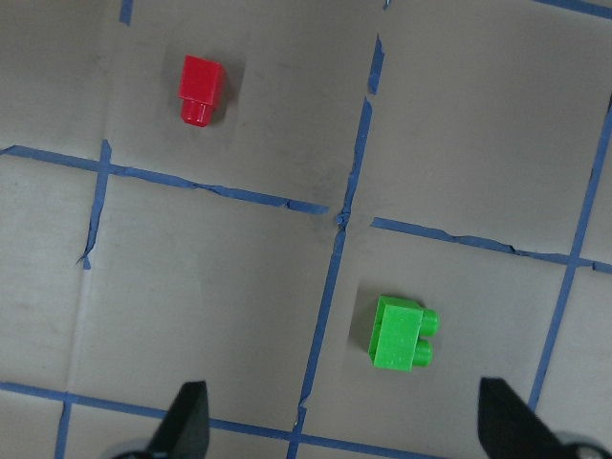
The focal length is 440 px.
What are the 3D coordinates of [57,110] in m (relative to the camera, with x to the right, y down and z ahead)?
(-0.238, -0.113, 0.422)

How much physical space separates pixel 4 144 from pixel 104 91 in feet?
0.364

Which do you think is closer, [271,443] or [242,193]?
[242,193]

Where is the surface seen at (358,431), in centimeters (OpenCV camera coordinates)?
(5.3, 21.6, 47.5)

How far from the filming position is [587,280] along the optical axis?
1.504ft

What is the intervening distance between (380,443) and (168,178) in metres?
0.354

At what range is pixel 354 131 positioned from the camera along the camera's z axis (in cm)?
43.1

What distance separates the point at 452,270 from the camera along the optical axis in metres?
0.453

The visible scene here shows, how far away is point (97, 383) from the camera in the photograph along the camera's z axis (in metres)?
0.461

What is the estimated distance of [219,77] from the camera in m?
0.395

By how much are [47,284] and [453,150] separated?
42.5 centimetres

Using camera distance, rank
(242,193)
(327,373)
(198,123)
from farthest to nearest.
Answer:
(327,373) → (242,193) → (198,123)

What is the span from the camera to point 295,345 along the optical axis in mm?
460

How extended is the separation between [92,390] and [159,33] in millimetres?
364

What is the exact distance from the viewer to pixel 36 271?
44.2 centimetres

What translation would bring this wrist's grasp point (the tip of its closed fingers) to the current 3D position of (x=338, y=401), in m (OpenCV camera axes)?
(0.021, 0.124, 0.310)

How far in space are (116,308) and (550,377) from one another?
459 mm

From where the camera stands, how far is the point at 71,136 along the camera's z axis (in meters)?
0.425

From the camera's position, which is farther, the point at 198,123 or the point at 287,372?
the point at 287,372

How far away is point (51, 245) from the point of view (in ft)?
1.441

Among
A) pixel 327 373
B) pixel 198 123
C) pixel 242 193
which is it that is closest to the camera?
pixel 198 123

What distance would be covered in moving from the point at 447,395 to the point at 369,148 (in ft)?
0.892

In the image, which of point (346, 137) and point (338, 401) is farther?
point (338, 401)

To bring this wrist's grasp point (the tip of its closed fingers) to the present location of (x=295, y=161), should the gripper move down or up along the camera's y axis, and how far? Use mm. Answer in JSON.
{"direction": "up", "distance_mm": 124}

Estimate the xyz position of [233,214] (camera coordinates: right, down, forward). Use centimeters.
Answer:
(-7.3, -1.5, 44.0)

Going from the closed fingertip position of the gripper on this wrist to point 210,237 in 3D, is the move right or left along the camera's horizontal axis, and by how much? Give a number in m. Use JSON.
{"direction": "left", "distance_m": 0.108}

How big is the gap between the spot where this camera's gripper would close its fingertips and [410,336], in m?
0.284
